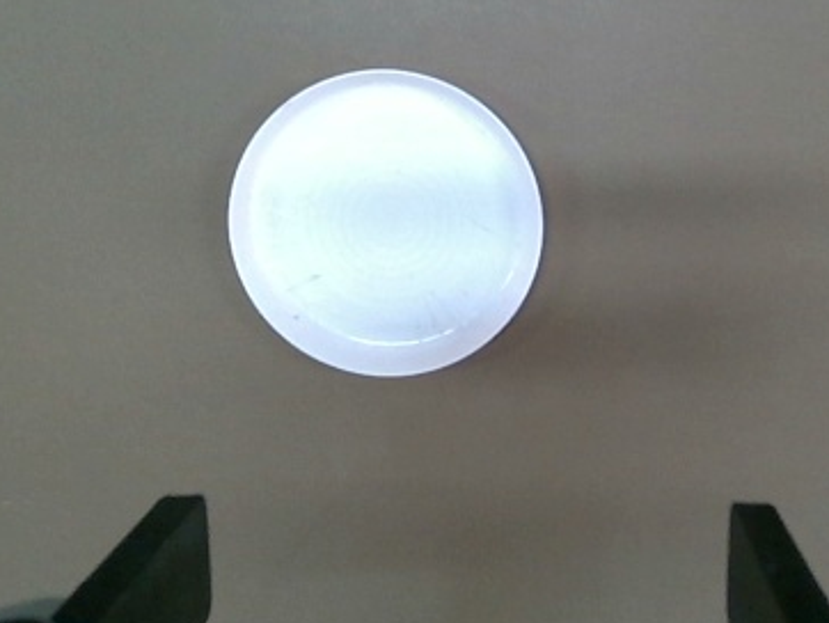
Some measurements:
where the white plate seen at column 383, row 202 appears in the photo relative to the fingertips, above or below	Above
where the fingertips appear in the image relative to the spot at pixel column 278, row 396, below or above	Below
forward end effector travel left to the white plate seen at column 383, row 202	37.9 centimeters
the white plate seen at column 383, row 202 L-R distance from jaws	Left 7.7 centimeters
